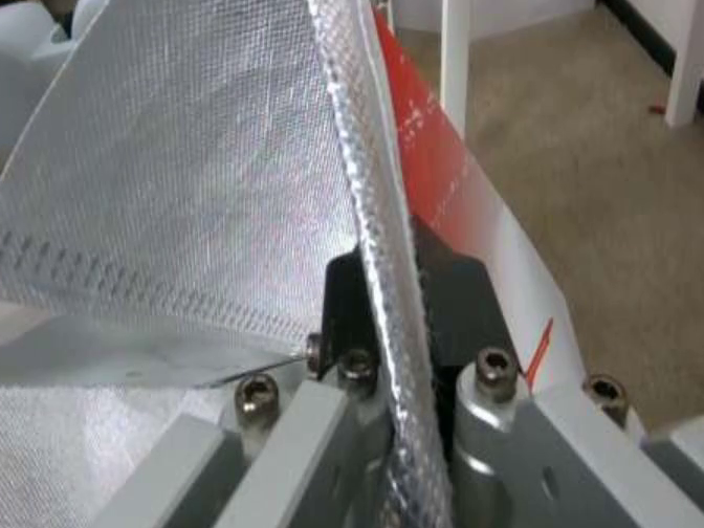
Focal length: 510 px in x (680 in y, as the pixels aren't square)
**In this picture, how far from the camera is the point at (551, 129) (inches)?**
~48.0 in.

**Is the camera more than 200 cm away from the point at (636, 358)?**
No.

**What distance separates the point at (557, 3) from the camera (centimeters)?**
~146.1 cm.

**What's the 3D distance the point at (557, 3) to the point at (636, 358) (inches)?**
~36.4 in.

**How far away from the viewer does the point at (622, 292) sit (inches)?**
~37.1 in.

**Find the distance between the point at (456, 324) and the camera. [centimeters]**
~10.8 cm.

